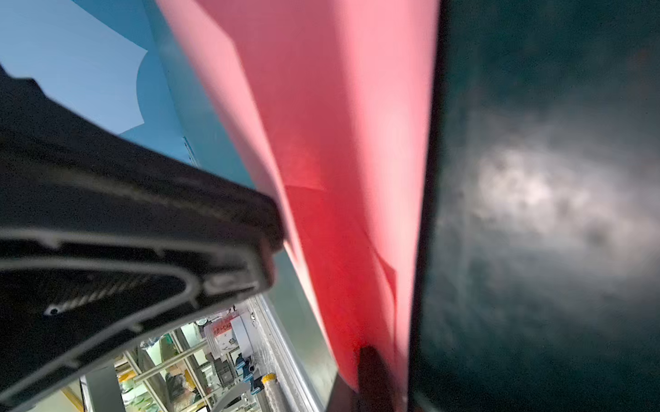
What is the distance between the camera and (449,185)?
4.4 centimetres

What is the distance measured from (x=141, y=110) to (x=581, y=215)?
2.341ft

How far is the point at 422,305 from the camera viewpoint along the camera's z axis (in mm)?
61

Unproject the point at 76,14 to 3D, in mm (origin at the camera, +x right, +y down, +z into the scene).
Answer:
(-407, -289, 512)

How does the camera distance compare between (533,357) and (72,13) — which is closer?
(533,357)

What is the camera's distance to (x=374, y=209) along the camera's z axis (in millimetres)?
61

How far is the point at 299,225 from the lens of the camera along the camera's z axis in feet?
0.235

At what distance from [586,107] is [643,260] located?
1.4cm

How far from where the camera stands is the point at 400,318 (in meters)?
0.067

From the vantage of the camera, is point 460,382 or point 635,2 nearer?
point 635,2

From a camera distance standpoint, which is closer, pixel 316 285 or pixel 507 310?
pixel 507 310

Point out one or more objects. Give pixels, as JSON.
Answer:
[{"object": "pink paper", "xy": [338, 105]}]

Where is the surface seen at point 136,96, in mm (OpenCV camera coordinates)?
(-359, -194, 593)

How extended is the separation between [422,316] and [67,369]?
0.076 meters

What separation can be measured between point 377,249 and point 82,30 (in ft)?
2.226

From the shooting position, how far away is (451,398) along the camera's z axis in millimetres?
63

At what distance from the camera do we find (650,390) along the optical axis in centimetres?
3.0

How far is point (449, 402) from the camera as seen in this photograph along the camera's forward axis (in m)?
0.064
